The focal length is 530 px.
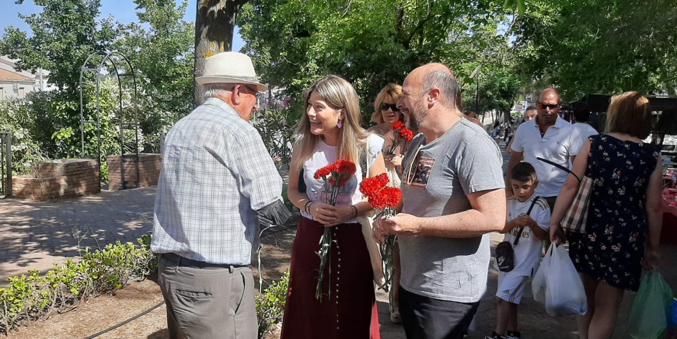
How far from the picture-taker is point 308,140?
3055mm

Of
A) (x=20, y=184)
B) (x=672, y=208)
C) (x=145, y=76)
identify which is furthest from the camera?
(x=145, y=76)

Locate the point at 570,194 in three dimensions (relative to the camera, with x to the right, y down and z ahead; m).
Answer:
(1.41, 0.15, 3.21)

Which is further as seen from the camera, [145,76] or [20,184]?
[145,76]

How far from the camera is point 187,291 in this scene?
2.36 m

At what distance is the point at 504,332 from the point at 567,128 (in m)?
1.93

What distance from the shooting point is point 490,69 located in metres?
17.5

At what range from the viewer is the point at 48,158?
49.1ft

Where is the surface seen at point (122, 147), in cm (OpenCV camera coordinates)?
(-532, -54, 1297)

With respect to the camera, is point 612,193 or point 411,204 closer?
point 411,204

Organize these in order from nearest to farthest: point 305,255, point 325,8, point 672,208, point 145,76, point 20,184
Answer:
point 305,255 → point 672,208 → point 325,8 → point 20,184 → point 145,76

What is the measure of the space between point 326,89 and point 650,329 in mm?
2530

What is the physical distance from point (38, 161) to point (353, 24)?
7740 mm

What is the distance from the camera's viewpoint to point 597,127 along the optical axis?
10859 millimetres

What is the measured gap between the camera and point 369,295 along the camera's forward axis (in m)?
2.95

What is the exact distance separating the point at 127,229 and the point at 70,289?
3.61 m

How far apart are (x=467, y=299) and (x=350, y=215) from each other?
0.84 meters

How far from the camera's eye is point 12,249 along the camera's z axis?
21.9 feet

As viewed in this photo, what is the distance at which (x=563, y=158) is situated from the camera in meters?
4.58

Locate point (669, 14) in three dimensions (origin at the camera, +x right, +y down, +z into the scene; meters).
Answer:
(6.62, -3.10, 10.52)

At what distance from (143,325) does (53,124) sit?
15.0 meters

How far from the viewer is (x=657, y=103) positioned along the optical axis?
8.55 metres
